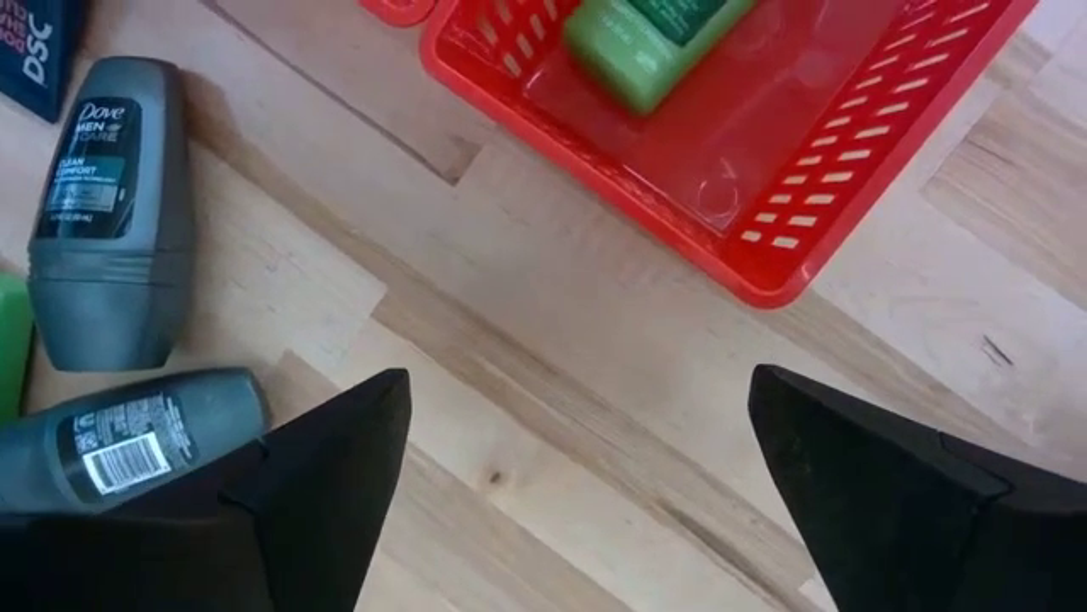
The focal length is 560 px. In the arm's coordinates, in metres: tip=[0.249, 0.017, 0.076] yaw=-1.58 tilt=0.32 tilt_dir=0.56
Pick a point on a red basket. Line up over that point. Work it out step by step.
Red basket: pixel (749, 172)
Going straight down, the gripper lands at: (615, 334)
Gap right in the picture: about 0.044 m
Gap up in the picture: about 0.056 m
Picture right, in the arm's axes = (cos(yaw), sin(yaw)) = (cos(-1.58), sin(-1.58)) = (-0.009, -1.000)
Picture up, in the arm's axes = (-sin(yaw), cos(yaw)) = (1.000, -0.009)
Move = gap right * picture right + gap up * picture up = 0.044 * (-0.009, -1.000) + 0.056 * (1.000, -0.009) = (0.056, -0.045) m
New position = tip + move = (0.249, 0.017) + (0.056, -0.045) = (0.305, -0.028) m
Distance to move = sqrt(0.056^2 + (-0.045)^2) = 0.072 m
Lined up to begin with (within 0.02 m)? 0.072 >= 0.02, so no
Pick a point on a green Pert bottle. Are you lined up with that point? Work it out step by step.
Green Pert bottle: pixel (639, 41)
Going straight down, the gripper lands at: (615, 334)
Gap right in the picture: about 0.007 m
Gap up in the picture: about 0.089 m
Picture right, in the arm's axes = (cos(yaw), sin(yaw)) = (cos(-1.58), sin(-1.58)) = (-0.009, -1.000)
Picture up, in the arm's axes = (-sin(yaw), cos(yaw)) = (1.000, -0.009)
Move = gap right * picture right + gap up * picture up = 0.007 * (-0.009, -1.000) + 0.089 * (1.000, -0.009) = (0.089, -0.008) m
New position = tip + move = (0.249, 0.017) + (0.089, -0.008) = (0.338, 0.009) m
Distance to move = sqrt(0.089^2 + (-0.008)^2) = 0.089 m
Lined up (within 0.02 m)? 0.089 >= 0.02, so no
